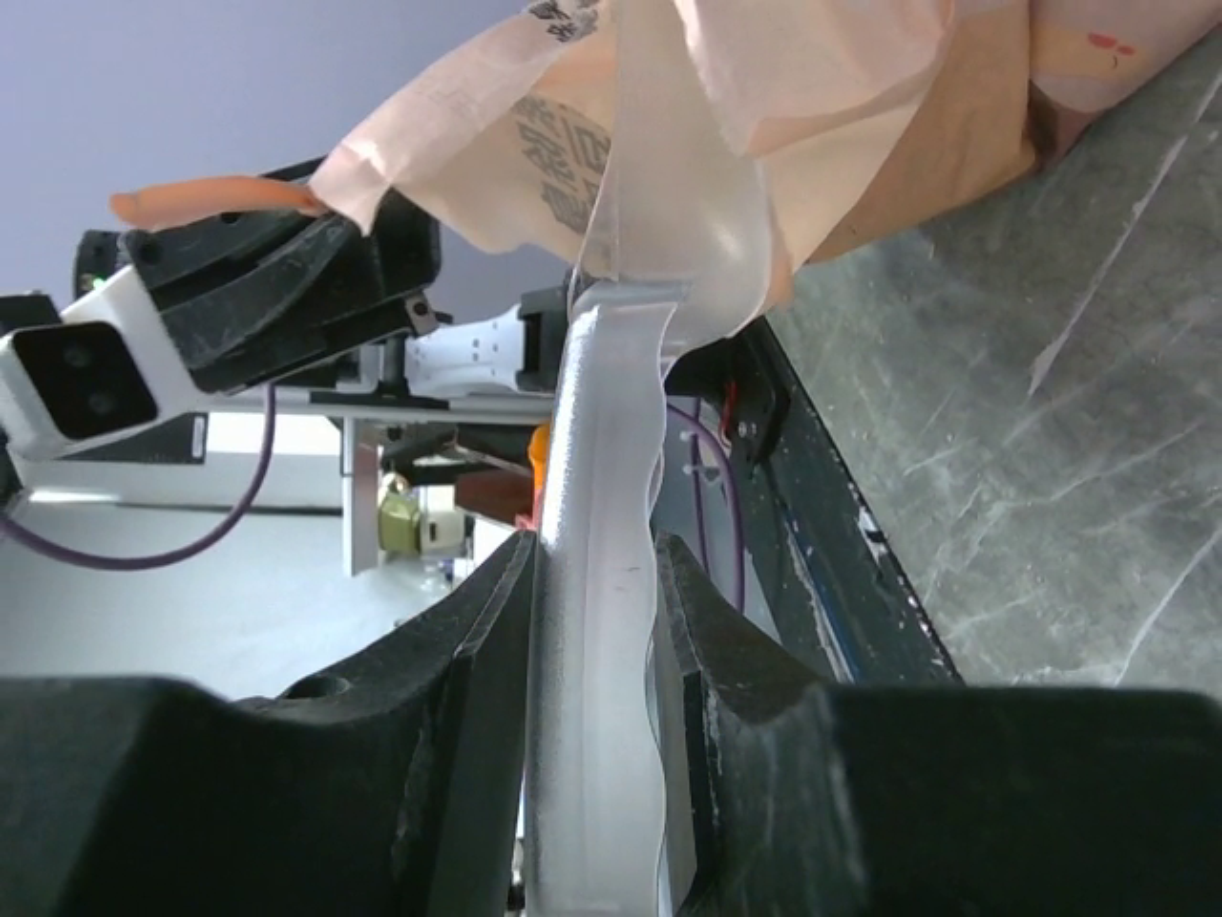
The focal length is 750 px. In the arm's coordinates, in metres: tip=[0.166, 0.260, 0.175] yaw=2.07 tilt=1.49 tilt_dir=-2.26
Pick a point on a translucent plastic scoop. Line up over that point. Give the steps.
Translucent plastic scoop: pixel (680, 228)
Where the gripper would land: right of the picture
Error right in the picture ≈ 0.007 m (measured in the arm's xy plane; from this camera angle, the point appears left of the landing spot)
Error up in the picture ≈ 0.071 m
Picture right, in the arm's axes = (cos(yaw), sin(yaw)) = (cos(2.07), sin(2.07)) = (-0.479, 0.878)
Picture up, in the arm's axes = (-sin(yaw), cos(yaw)) = (-0.878, -0.479)
Move = error right × picture right + error up × picture up = 0.007 × (-0.479, 0.878) + 0.071 × (-0.878, -0.479) = (-0.066, -0.028) m
Goal = tip + move = (0.166, 0.260) + (-0.066, -0.028) = (0.100, 0.232) m
Distance to move = √((-0.066)² + (-0.028)²) = 0.072 m
Lined up before moving (within 0.02 m)? 0.072 ≥ 0.02, so no
